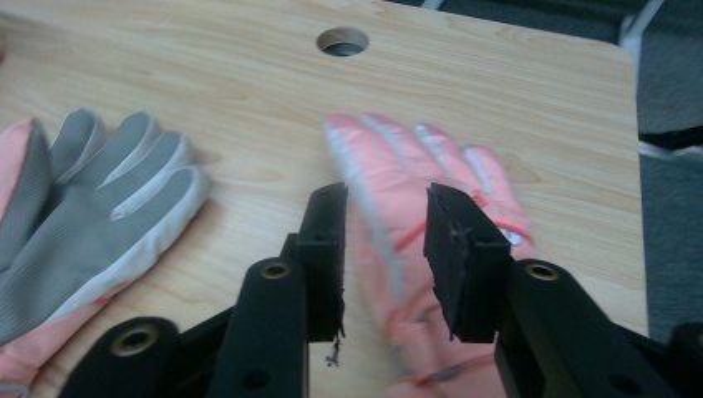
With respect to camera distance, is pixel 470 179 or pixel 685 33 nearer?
pixel 470 179

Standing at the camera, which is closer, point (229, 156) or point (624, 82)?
point (229, 156)

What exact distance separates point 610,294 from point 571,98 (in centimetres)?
16.4

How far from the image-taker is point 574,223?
0.728 feet

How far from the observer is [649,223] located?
929 mm

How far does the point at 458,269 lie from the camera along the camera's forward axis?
0.259 ft

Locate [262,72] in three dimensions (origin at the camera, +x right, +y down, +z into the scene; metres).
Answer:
(-0.077, -0.110, 0.313)

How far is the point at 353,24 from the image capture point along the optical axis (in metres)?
0.354

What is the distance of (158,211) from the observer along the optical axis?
203 mm

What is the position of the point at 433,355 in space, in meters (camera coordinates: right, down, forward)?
(0.032, 0.061, 0.139)

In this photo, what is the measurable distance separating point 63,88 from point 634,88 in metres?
0.478

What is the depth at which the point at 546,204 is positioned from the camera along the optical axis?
0.230 m

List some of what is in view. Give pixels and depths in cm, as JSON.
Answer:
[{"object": "pink glove", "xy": [415, 156], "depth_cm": 19.5}]

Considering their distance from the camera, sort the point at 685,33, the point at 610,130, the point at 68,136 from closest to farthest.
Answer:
the point at 68,136 < the point at 610,130 < the point at 685,33

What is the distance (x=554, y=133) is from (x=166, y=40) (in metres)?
0.353

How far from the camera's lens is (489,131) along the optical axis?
268mm

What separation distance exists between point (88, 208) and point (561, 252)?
269 mm

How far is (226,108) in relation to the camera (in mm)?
287
